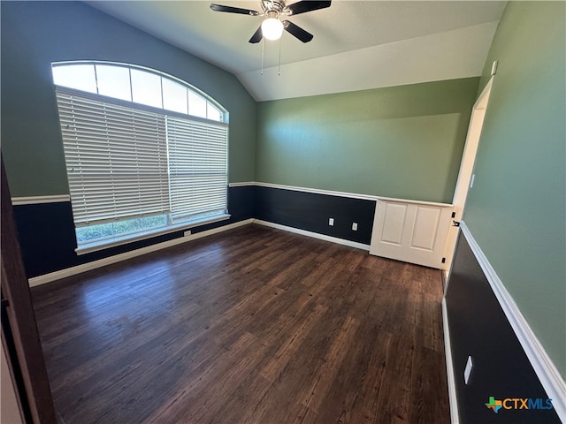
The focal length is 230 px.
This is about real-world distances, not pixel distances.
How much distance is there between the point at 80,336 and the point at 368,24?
3917 mm

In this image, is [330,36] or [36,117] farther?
[330,36]

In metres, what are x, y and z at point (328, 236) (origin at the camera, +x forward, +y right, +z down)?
(4.23, 0.85, 0.45)

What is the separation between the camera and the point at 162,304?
2.18 metres

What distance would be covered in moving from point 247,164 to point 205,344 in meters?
3.62

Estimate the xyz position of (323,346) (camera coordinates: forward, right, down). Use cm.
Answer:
(179, 32, 106)

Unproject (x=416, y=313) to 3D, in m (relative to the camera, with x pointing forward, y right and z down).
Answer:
(2.25, 1.32, 1.00)

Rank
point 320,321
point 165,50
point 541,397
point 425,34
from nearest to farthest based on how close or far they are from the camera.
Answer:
point 541,397, point 320,321, point 425,34, point 165,50

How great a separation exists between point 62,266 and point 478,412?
3632mm

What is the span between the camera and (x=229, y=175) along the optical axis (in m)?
4.39

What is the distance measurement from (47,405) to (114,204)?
261 cm

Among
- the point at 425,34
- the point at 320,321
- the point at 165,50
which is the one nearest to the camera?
the point at 320,321

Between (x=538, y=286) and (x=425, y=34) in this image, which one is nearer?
(x=538, y=286)

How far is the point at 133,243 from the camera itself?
10.2 feet

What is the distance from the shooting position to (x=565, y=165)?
2.27ft

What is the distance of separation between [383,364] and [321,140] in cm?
339

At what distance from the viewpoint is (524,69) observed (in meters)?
1.22

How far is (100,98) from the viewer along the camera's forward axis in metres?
2.54

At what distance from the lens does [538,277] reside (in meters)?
0.72

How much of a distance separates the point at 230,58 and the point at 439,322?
423 cm

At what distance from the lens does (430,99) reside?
3.12 metres

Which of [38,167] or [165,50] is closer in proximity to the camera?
[38,167]

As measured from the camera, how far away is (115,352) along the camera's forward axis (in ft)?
5.36
